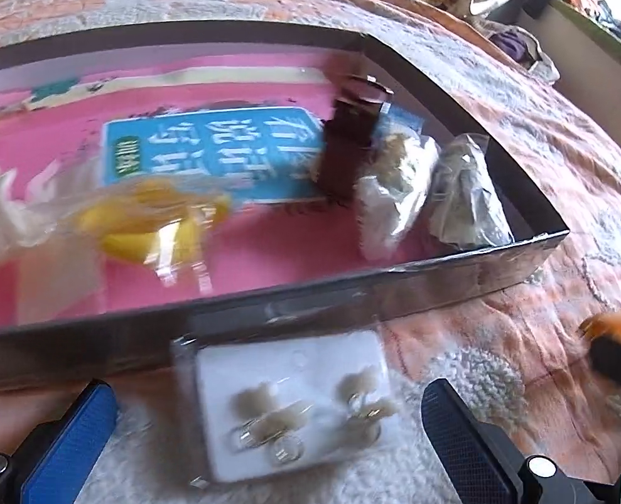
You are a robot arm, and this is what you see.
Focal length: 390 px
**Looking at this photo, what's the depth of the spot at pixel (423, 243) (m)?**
Approximately 0.17 m.

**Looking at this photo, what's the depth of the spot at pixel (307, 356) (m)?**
Approximately 0.11 m.

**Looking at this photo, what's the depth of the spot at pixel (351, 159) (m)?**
Approximately 0.14 m.

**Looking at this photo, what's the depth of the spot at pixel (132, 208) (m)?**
Approximately 0.10 m.

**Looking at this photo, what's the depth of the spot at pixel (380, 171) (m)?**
Approximately 0.15 m.

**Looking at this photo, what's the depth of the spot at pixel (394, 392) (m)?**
Approximately 0.13 m.

